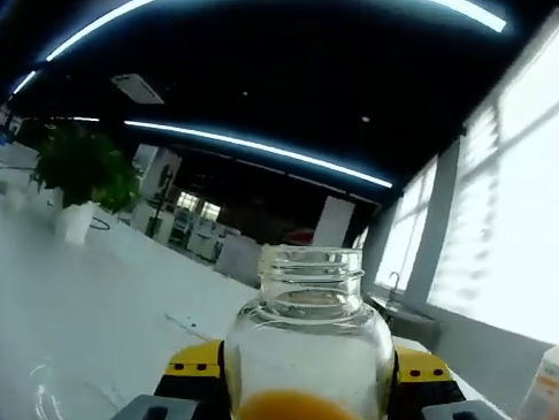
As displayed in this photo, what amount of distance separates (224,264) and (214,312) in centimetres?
216.7

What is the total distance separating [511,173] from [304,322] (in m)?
1.709

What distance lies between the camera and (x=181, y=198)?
198.49 inches

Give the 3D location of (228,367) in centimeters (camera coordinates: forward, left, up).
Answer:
(7.4, 2.1, -5.6)

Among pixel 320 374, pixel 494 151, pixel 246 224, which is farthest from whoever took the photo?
pixel 246 224

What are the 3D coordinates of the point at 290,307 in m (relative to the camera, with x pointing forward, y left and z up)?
(0.079, -0.003, -0.034)

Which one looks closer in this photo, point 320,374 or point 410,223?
point 320,374

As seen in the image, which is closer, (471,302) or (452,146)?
(471,302)

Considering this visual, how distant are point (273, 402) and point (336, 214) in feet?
17.638

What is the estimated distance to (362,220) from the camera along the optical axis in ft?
17.122

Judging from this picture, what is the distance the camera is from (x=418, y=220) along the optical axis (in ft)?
8.899

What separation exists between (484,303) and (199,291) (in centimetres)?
139.9

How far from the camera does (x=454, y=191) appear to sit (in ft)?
5.996

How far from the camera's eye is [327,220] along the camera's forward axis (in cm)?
524.5

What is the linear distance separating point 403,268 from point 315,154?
2328mm

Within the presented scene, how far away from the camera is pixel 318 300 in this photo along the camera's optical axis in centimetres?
7.9

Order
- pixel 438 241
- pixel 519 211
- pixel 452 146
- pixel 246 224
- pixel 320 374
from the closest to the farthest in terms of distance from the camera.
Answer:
1. pixel 320 374
2. pixel 519 211
3. pixel 438 241
4. pixel 452 146
5. pixel 246 224

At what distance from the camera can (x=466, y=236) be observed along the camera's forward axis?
139.5 cm

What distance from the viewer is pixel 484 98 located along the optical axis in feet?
4.941

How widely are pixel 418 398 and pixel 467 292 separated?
1.610m

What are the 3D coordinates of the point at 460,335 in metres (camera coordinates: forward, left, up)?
(0.986, -1.039, -0.729)

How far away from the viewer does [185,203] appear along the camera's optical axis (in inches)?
197.85
